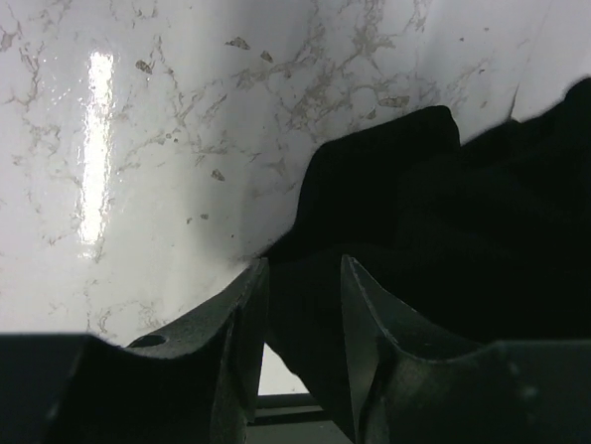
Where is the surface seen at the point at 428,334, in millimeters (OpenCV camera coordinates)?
(27, 23, 79)

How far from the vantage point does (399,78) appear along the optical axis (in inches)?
11.66

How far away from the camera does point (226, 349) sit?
77 mm

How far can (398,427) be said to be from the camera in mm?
65

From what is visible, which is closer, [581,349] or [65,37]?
[581,349]

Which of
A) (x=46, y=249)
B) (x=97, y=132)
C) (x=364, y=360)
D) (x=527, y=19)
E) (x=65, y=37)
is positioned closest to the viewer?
(x=364, y=360)

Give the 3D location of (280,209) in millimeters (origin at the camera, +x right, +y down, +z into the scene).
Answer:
(-12, -10, 313)

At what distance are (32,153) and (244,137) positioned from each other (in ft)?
0.447

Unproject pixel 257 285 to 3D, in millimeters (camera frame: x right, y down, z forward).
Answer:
(-11, 19, 119)

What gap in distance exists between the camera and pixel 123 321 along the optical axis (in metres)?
0.315

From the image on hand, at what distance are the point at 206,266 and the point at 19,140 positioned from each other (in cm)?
15.0

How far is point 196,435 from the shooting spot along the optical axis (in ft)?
0.215

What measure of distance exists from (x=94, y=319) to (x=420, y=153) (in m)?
0.288

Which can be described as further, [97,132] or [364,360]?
[97,132]

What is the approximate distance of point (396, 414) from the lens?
0.064 meters

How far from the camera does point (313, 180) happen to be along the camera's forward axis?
304mm

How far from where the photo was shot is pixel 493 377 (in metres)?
0.036

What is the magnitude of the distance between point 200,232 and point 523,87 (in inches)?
11.87

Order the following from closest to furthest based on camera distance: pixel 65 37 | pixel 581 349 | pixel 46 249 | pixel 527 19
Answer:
pixel 581 349 → pixel 65 37 → pixel 46 249 → pixel 527 19

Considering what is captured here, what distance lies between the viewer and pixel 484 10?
292 mm

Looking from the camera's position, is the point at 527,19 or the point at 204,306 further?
the point at 527,19

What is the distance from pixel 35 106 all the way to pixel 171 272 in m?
0.144

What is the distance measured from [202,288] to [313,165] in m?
0.135
